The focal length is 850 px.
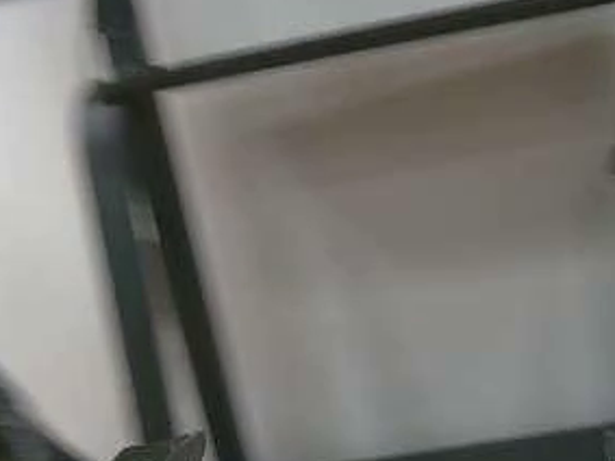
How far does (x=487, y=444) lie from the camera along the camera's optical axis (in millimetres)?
976

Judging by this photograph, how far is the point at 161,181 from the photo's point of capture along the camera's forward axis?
2.842 ft

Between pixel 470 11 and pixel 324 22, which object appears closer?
pixel 470 11

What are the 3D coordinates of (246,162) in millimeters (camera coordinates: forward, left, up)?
(998, 70, 79)

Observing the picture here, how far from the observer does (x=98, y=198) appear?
74.2cm

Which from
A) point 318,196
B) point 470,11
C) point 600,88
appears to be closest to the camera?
point 470,11

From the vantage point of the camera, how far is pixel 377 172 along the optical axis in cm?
97.7

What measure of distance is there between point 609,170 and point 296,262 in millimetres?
375

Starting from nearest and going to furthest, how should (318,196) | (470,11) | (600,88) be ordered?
(470,11) → (600,88) → (318,196)

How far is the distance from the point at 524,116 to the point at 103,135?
18.04 inches

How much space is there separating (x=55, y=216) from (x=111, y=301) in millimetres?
339

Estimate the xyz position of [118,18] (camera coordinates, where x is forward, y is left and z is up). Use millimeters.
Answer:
(831, 180, 202)

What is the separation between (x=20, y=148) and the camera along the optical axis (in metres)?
1.035

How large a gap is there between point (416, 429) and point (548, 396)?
16.7 centimetres

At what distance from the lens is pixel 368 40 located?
64.8cm

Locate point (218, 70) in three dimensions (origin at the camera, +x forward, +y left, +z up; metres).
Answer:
(0.667, 0.069, 0.123)

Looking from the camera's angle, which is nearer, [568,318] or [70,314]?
[568,318]

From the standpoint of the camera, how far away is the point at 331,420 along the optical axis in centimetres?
106.1

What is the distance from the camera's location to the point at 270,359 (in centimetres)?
105.5

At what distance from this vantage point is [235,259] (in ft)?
3.383

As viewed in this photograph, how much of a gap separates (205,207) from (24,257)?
0.240 meters

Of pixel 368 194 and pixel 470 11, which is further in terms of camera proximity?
pixel 368 194

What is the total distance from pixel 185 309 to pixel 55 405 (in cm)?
32.7
